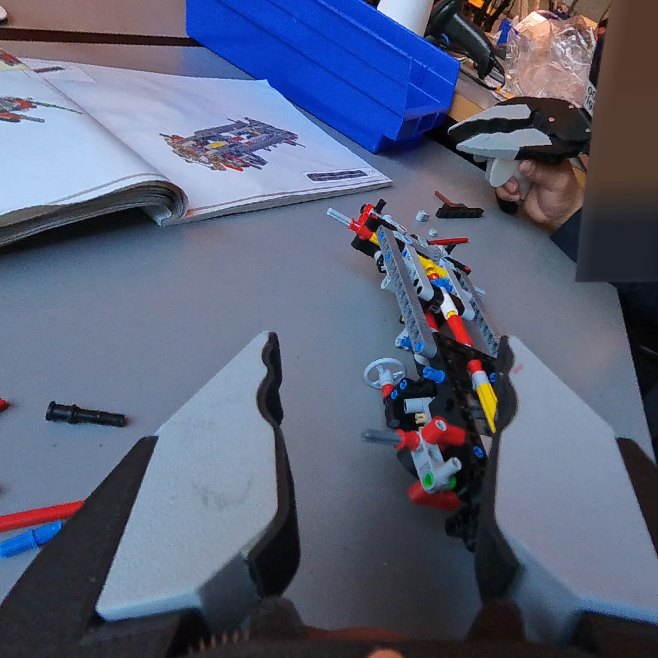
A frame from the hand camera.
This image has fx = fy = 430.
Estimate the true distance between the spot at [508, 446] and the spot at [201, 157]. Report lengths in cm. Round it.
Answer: approximately 34 cm
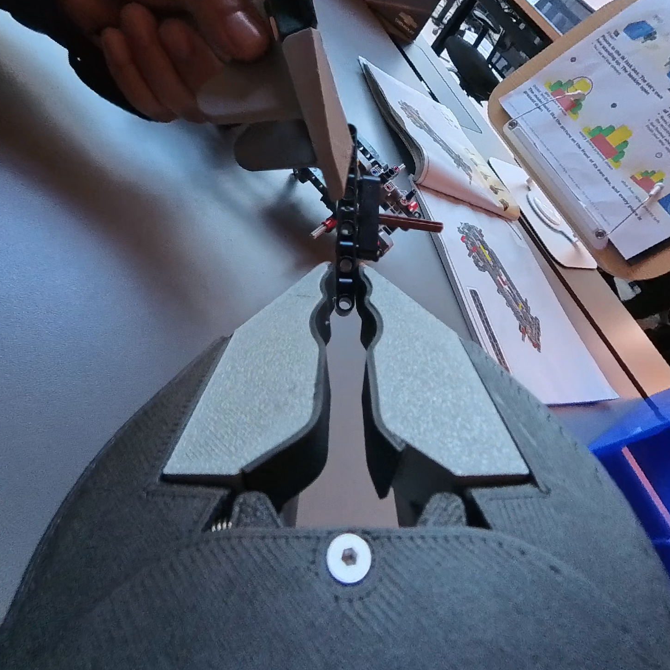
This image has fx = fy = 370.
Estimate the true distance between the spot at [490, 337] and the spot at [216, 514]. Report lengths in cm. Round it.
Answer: approximately 32 cm
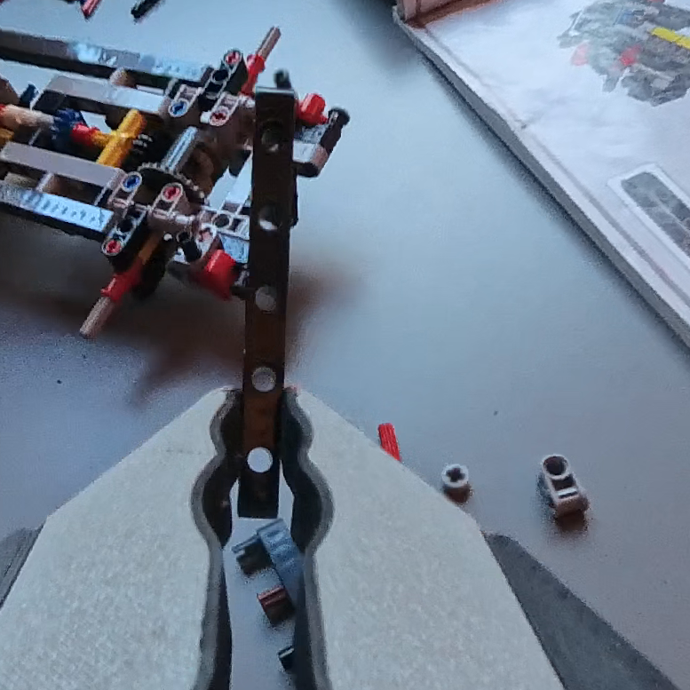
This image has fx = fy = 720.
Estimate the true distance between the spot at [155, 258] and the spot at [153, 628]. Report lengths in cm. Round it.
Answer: approximately 18 cm
